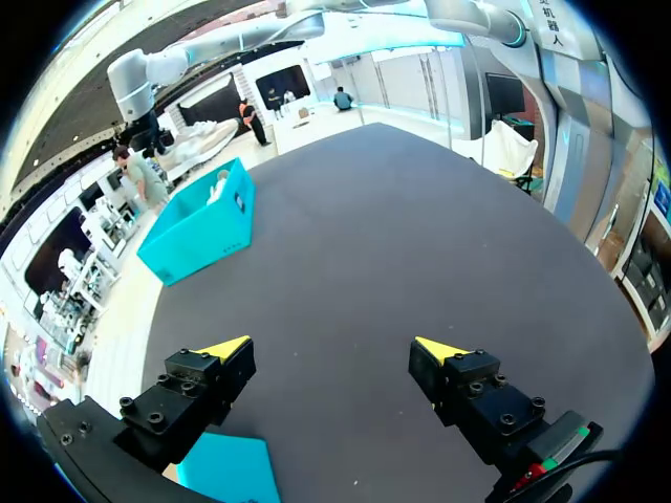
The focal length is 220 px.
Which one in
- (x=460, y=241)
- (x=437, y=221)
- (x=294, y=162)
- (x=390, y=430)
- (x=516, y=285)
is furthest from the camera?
(x=294, y=162)

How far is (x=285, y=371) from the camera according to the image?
0.27 meters

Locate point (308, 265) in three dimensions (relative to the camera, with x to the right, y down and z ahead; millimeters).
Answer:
(-44, 16, 397)

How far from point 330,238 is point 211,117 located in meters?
7.61

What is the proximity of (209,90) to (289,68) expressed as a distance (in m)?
2.74

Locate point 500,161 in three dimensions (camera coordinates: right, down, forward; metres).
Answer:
(1.170, -0.663, 1.116)

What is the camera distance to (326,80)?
5605 millimetres

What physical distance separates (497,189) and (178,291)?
81.9 centimetres

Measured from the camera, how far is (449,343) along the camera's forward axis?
9.21 inches

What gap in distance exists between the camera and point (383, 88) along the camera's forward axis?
3873 mm

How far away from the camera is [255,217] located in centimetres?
58.5

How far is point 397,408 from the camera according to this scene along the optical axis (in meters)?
0.20

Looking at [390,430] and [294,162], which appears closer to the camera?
[390,430]

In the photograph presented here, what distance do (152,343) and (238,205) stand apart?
410mm

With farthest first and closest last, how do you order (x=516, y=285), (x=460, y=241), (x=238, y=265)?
1. (x=238, y=265)
2. (x=460, y=241)
3. (x=516, y=285)

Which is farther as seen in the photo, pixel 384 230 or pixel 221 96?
pixel 221 96

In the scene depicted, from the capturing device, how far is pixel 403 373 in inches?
8.96

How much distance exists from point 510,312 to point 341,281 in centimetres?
26.4

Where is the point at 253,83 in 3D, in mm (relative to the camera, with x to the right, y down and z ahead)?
(-2562, -5568, 5157)

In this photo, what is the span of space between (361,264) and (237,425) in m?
0.32

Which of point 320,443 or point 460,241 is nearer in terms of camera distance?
point 320,443

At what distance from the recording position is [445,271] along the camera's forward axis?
305 mm

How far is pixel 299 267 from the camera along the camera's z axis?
40.0 cm
